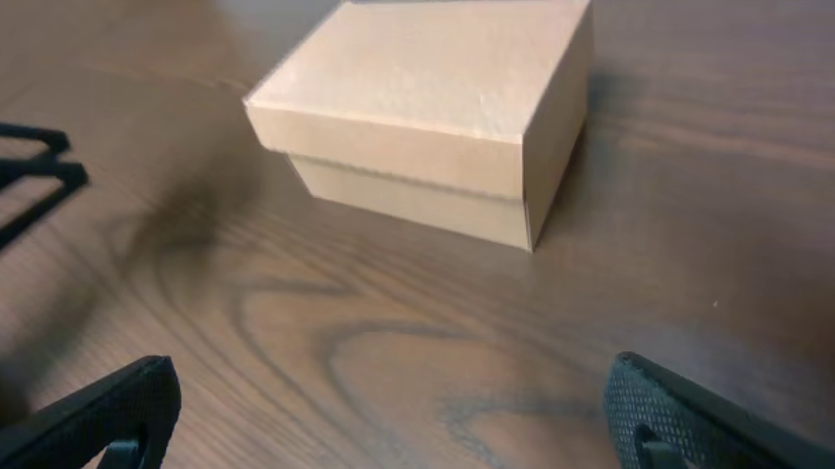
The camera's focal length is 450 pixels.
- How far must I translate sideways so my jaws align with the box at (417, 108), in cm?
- right 1.5 cm
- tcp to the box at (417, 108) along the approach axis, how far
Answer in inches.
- roughly 7.2 in
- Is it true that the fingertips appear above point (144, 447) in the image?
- yes
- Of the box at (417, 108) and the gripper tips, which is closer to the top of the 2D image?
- the box at (417, 108)
